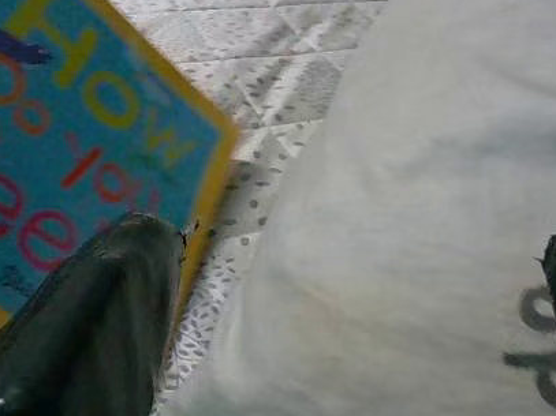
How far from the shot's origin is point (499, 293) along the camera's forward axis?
14.6 cm

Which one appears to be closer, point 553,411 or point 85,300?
point 85,300

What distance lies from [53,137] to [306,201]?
0.428ft

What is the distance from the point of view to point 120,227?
0.09 m

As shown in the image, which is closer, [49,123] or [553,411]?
[553,411]

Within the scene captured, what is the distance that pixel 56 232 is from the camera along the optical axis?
0.830 feet

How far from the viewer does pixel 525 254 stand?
0.15m

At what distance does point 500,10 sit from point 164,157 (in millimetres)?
187

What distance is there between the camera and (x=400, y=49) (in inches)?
10.25

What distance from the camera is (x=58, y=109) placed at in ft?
0.88

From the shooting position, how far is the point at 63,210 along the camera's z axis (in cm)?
25.8

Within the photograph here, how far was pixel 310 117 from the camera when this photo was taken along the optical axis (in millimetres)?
425

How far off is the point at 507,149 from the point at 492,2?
0.373ft

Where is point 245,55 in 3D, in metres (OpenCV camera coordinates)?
(-0.028, -0.132, 0.488)

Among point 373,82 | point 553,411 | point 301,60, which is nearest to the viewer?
point 553,411

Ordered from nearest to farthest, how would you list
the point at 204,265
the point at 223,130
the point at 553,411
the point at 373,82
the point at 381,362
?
the point at 553,411, the point at 381,362, the point at 373,82, the point at 204,265, the point at 223,130

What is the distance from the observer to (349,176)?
196 mm

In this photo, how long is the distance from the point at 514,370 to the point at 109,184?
0.21m

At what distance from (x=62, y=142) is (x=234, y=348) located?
0.14 meters

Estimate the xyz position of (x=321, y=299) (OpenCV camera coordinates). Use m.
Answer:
(0.014, 0.028, 0.170)

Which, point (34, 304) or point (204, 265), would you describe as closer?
point (34, 304)

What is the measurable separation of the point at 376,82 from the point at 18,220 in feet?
0.54

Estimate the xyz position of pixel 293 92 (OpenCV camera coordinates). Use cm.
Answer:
(1.3, -9.3, 44.9)
